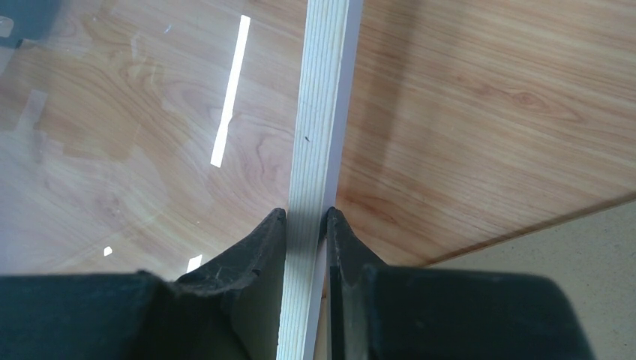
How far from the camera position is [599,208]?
13.6 cm

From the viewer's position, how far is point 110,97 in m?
0.224

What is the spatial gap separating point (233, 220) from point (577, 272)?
0.179 meters

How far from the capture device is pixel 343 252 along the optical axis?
9.1 cm

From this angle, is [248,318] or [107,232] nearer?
[248,318]

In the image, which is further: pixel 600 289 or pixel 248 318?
pixel 600 289

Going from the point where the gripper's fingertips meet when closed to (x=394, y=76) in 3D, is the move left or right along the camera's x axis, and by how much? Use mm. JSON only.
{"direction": "right", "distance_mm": 45}

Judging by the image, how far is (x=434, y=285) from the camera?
0.108 feet

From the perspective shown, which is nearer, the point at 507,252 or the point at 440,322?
the point at 440,322

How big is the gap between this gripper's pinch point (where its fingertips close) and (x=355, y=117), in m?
0.059

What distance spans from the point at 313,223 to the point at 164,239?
0.141 meters

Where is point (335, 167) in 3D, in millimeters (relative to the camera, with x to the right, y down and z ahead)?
(9, -4, 133)

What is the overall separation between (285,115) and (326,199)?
67 mm

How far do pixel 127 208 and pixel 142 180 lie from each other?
0.089 ft

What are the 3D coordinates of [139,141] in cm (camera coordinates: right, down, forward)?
(-12.1, -2.5, 22.1)

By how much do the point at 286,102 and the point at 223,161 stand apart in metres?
0.055

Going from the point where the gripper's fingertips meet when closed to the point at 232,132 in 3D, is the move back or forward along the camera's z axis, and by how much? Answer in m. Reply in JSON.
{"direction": "forward", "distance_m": 0.044}

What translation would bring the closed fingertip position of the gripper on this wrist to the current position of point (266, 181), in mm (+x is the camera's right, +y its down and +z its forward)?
(-23, -16, 41)

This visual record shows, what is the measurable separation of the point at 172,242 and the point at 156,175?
1.88 inches

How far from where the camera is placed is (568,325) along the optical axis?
0.100ft

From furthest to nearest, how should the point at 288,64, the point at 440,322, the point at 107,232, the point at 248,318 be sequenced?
1. the point at 107,232
2. the point at 288,64
3. the point at 248,318
4. the point at 440,322

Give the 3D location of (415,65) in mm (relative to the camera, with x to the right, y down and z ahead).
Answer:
(48, -54, 153)

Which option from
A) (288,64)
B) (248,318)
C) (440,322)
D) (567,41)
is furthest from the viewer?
(288,64)

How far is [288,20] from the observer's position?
0.171 meters

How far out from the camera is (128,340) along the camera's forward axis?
1.46 inches

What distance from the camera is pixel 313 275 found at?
14.1 centimetres

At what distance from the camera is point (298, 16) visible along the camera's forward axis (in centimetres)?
16.9
